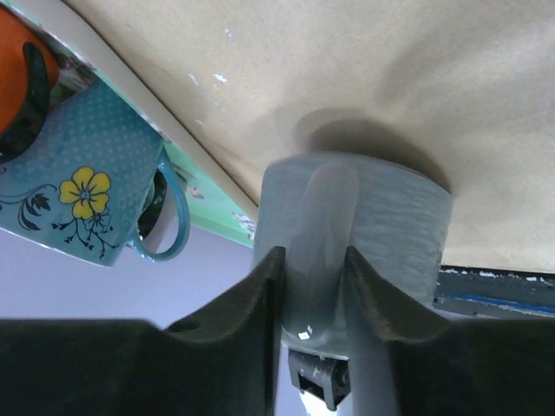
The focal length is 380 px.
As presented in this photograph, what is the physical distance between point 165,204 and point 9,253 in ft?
1.184

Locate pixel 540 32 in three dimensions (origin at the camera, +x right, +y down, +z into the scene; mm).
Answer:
(69, -46, 91)

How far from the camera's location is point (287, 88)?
17.3cm

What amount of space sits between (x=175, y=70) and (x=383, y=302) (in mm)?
173

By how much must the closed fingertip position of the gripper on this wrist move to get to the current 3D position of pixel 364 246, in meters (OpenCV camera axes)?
(0.021, -0.002, 0.002)

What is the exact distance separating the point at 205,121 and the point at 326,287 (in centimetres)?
16.3

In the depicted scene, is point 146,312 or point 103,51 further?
point 146,312

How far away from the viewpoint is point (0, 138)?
20.0 centimetres

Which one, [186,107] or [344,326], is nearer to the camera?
[344,326]

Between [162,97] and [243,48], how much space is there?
105 mm

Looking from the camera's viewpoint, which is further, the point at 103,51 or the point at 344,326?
the point at 103,51

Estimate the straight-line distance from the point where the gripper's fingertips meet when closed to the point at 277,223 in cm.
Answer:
3.0

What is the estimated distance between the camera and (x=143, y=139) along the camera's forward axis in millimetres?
249

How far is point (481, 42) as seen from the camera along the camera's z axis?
10.3 centimetres

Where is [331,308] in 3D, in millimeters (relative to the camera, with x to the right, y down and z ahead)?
(19, 35, 130)

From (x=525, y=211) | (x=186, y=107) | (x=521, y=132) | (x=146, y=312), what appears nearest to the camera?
(x=521, y=132)

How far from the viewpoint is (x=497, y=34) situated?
0.098 m

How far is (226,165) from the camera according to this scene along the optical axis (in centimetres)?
32.1

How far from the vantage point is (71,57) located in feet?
0.801

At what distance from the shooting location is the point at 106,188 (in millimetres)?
230

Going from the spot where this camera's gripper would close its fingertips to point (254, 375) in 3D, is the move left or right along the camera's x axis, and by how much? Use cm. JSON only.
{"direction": "left", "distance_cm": 1.9}

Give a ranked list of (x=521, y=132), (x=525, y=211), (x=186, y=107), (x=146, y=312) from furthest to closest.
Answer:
(x=146, y=312), (x=186, y=107), (x=525, y=211), (x=521, y=132)

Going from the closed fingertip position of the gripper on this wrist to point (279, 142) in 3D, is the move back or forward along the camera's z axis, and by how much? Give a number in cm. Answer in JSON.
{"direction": "forward", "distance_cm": 8.2}

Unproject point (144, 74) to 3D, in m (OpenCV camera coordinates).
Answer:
(-0.077, -0.078, 0.230)

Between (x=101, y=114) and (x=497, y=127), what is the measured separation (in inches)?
8.39

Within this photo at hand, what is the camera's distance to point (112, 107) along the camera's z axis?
23.9 centimetres

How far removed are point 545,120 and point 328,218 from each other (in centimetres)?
8.0
